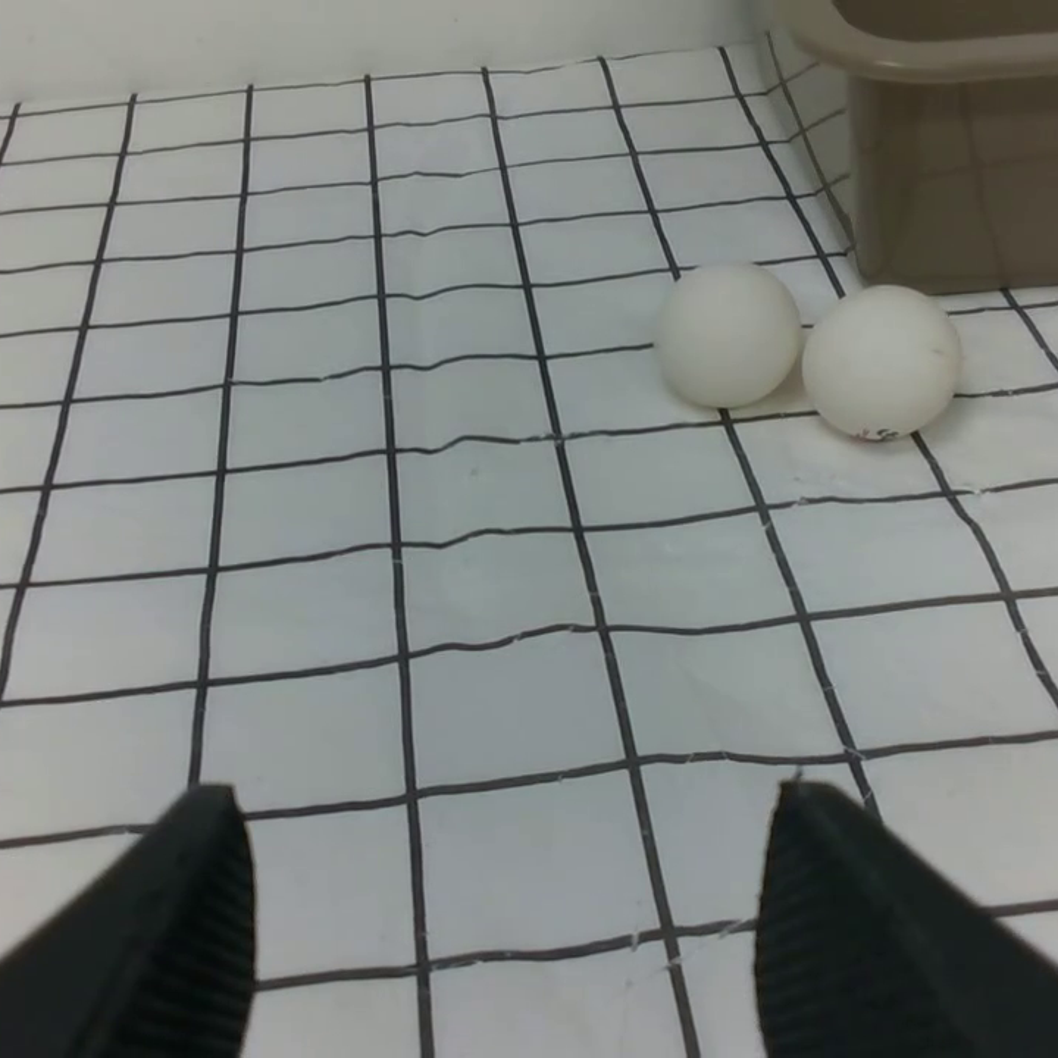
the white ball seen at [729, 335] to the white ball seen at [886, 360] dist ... 42 millimeters
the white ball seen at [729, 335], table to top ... 35 millimeters
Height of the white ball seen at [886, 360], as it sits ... 36 millimeters
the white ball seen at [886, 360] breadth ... 40 millimeters
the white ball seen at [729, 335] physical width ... 40 millimeters
